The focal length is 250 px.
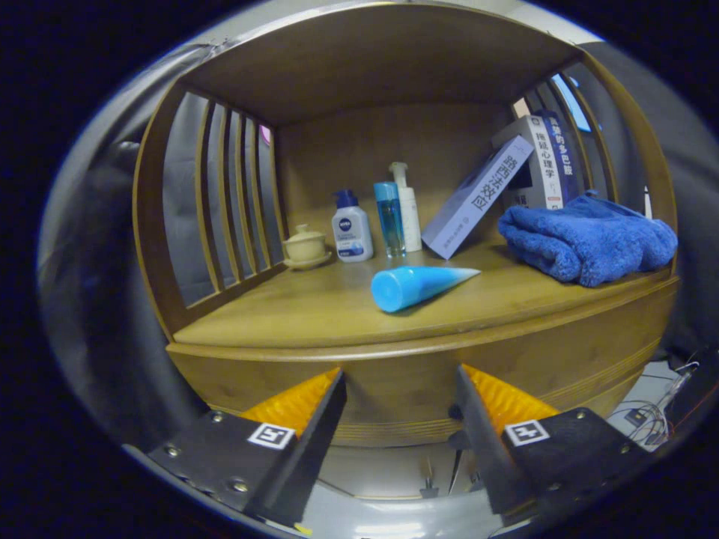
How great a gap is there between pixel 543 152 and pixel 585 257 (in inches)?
9.83

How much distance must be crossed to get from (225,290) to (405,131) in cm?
46.3

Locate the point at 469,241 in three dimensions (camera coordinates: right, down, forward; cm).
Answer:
(20.8, -6.4, 43.2)

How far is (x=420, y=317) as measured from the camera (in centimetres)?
16.1

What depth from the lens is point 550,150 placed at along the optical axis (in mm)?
242

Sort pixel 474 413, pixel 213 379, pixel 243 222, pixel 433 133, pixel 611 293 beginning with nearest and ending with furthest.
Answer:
pixel 474 413
pixel 611 293
pixel 213 379
pixel 243 222
pixel 433 133

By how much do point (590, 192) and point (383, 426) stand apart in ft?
1.32

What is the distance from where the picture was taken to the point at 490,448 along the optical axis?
5.2cm

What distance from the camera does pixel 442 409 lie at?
13.8cm

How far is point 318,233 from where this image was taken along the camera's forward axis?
426 mm

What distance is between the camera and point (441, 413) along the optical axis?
13.9 cm

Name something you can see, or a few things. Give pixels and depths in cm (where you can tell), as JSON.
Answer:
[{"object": "white pump bottle", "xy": [408, 205], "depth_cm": 40.2}, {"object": "cream lidded cup", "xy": [305, 247], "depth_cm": 40.9}, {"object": "folded blue towel", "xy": [588, 239], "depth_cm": 12.4}, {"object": "countertop", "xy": [277, 314], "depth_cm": 22.0}, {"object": "blue tube", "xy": [416, 285], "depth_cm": 17.2}, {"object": "small dark knob", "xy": [454, 412]}]

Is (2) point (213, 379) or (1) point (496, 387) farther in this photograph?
(2) point (213, 379)

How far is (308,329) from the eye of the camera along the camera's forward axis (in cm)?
17.5

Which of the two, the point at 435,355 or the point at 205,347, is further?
the point at 205,347

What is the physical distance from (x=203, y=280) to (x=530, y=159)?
75.4cm

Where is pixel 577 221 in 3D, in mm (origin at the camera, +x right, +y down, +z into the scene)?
(182, -52, 144)

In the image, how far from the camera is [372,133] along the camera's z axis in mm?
435
